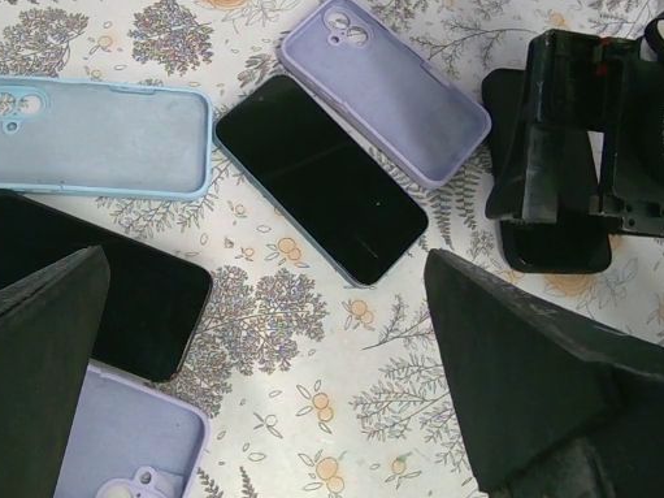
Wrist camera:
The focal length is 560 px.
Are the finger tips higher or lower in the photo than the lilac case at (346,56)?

lower

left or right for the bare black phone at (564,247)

right

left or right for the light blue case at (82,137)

left

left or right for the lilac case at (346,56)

right

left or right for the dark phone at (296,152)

right

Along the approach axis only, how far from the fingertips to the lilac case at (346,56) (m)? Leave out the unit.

0.26

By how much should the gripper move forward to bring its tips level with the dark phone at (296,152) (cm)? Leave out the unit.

18

